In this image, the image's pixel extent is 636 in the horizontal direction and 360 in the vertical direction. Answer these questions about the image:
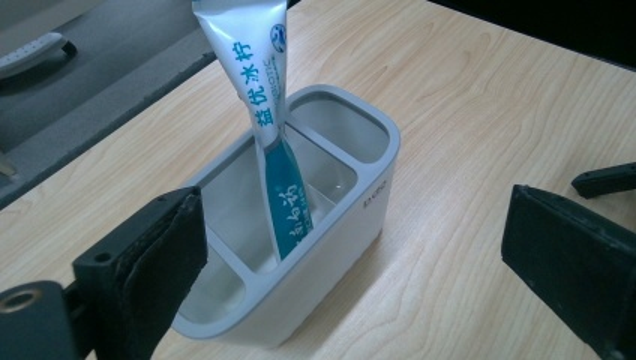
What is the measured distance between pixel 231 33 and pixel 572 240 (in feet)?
0.458

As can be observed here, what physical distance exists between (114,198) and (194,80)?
0.168m

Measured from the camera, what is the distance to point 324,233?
0.154 m

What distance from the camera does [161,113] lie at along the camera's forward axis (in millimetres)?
373

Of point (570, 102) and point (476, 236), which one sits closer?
point (476, 236)

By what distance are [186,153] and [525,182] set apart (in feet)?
1.057

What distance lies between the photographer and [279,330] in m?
0.202

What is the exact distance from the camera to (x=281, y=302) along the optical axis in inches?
6.53

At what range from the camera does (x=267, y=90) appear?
150 mm

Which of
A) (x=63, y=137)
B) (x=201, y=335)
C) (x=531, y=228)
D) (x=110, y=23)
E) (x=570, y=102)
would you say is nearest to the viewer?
(x=531, y=228)

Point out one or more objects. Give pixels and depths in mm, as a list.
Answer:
- toothpaste tube (278, 180): 173 mm

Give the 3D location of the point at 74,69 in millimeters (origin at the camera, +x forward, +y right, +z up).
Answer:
(1447, -1095, 496)

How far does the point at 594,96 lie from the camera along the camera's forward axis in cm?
31.8

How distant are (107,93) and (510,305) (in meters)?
1.568

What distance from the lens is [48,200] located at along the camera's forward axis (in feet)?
1.063

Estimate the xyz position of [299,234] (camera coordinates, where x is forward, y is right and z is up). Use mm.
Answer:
(196, -11, -33)

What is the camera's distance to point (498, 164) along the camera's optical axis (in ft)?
0.955

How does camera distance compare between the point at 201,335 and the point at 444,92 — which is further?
the point at 444,92
